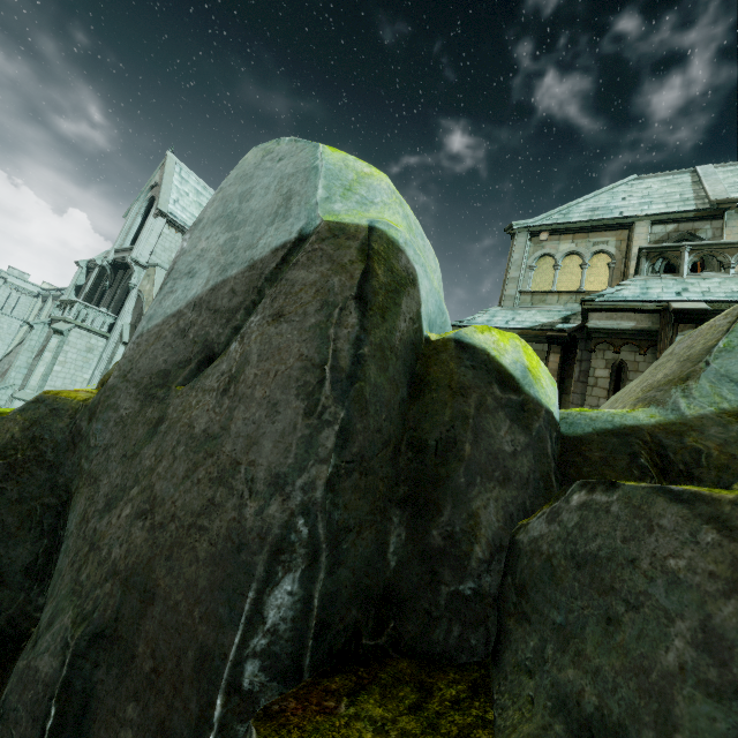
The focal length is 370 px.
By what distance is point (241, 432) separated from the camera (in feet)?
5.87

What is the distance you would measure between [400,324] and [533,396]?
894 millimetres

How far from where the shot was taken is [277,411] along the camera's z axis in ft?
5.82

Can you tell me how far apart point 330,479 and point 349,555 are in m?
0.36

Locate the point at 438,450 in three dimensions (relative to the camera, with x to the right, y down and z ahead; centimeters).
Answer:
(38, 44, 200)

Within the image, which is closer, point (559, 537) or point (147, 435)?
point (559, 537)

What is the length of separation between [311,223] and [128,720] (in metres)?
2.67

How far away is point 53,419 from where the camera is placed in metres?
2.58

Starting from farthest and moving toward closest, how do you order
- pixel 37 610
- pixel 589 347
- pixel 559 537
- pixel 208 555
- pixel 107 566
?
pixel 589 347 → pixel 37 610 → pixel 107 566 → pixel 208 555 → pixel 559 537

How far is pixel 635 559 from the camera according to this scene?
101cm

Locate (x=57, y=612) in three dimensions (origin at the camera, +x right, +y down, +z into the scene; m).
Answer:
(-1.54, 1.20, 1.82)

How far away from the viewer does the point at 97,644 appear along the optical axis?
5.47ft

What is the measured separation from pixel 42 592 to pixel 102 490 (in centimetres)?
90

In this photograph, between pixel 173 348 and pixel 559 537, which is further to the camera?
pixel 173 348

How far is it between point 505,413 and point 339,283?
47.1 inches

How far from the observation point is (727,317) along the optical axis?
2600mm

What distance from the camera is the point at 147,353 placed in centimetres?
263

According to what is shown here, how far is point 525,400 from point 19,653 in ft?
11.0

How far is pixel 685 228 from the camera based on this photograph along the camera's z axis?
13.4m

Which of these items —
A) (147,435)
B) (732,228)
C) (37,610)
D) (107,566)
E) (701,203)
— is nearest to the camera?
(107,566)

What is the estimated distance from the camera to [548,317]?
1417 cm

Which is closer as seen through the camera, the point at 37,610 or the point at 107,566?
the point at 107,566

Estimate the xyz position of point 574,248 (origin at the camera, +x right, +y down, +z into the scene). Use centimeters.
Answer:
(852, -499, 1528)
